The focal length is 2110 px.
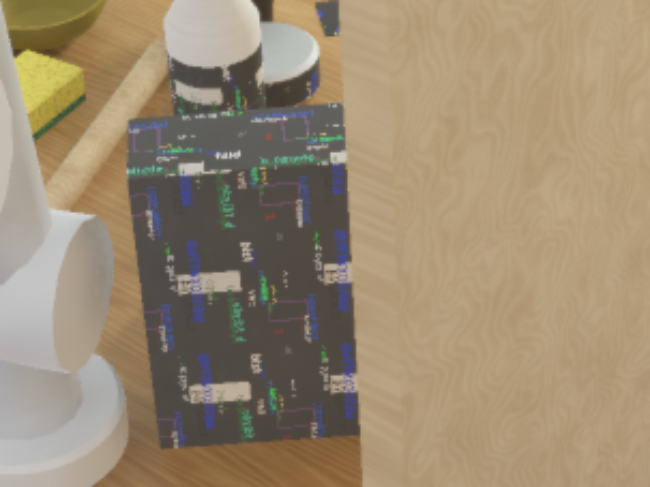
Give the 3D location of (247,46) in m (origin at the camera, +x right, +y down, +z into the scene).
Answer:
(-0.054, -0.139, 1.486)

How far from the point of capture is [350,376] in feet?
4.302

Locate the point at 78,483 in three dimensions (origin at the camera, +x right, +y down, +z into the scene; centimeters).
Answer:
(-15.2, 14.8, 130.1)

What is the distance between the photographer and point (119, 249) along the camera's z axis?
1503 mm

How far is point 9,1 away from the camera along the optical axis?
1756 mm

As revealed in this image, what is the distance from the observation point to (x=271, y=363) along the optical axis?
1.301 metres

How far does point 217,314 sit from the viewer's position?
4.180 feet

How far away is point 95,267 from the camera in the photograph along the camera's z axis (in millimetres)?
1268

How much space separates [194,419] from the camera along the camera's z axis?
1325 mm

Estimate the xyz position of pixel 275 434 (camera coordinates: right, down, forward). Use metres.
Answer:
(-0.031, 0.120, 1.337)

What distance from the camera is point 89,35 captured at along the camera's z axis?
173.2cm

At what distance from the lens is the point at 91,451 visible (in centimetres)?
129.6
